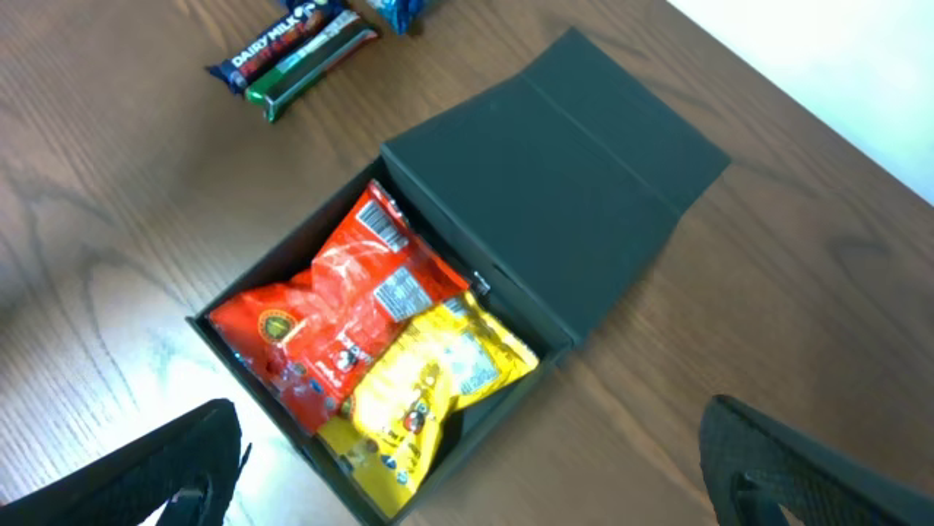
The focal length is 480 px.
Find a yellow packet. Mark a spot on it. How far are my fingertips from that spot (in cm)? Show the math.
Where the fingertips would meet: at (461, 435), depth ≈ 9.5 cm
Yellow packet: at (456, 358), depth ≈ 35.2 cm
Ahead = object depth - fingertip depth = 35.2 - 9.5 = 25.7 cm
Right of the fingertips ≈ -0.5 cm
Down from the fingertips ≈ 3.8 cm
Distance = sqrt(ahead^2 + right^2 + down^2) = sqrt(25.7^2 + (-0.5)^2 + 3.8^2) = 26.0 cm
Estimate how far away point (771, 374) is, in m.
0.39
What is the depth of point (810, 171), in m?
0.43
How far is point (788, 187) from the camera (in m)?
0.43
